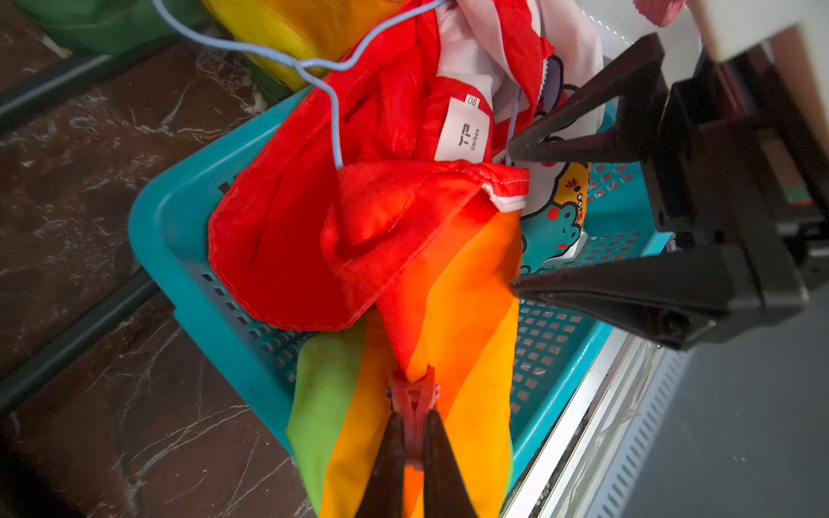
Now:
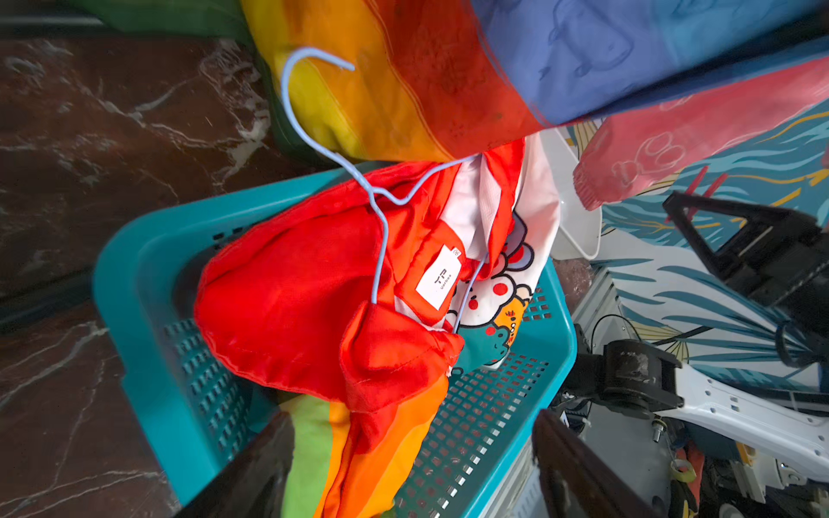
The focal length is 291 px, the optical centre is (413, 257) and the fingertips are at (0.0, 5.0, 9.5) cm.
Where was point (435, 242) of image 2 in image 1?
[441, 100]
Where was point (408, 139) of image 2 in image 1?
[348, 11]
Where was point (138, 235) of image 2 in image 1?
[152, 198]
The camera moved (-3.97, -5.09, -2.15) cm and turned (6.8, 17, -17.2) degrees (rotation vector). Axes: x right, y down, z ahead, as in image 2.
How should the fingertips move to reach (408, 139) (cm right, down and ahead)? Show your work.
In image 1: (348, 11)
Lens distortion: small
Corrected for the turn = (348, 11) rotated by (-6.8, -17, 17.2) degrees = (334, 30)
Shift in y = 30 − 139 = -109 px
Pixels from centre = 30 − 257 = -227 px
Depth = (focal length × move down − pixels from centre × move ahead) ÷ shift = (291 × (-5.09) − (-227) × (-2.15)) ÷ (-109) = (-1481.19 − 488.05) ÷ (-109) = -1969.24 ÷ (-109) = 18.1 cm
Right of the camera ≈ -0.3 cm
Down from the camera ≈ -6.9 cm
Offset = (right, down, depth) − fingertips = (-0.3, -6.9, 18.1) − (0.0, 5.0, 9.5) = (-0.3, -11.9, 8.6) cm
Would the fingertips close on that exact spot? no
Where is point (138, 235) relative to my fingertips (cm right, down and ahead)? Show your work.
In image 1: (152, 198)
Lens distortion: small
Corrected for the turn = (152, 198) rotated by (-6.8, -17, 17.2) degrees = (-7, 101)
Shift in x = -7 − 138 = -145 px
Pixels from centre = -7 − 413 = -420 px
Depth = (focal length × move right − pixels from centre × move ahead) ÷ shift = (291 × (-3.97) − (-420) × (-2.15)) ÷ (-145) = (-1155.27 − 903) ÷ (-145) = -2058.27 ÷ (-145) = 14.2 cm
Right of the camera = (x − centre x) × depth ÷ focal length = (138 − 413) × 14.2 ÷ 291 = -13.4 cm
Down from the camera = (y − centre y) × depth ÷ focal length = (235 − 257) × 14.2 ÷ 291 = -1.1 cm
Offset = (right, down, depth) − fingertips = (-13.4, -1.1, 14.2) − (0.0, 5.0, 9.5) = (-13.4, -6.1, 4.7) cm
Would the fingertips close on that exact spot? no
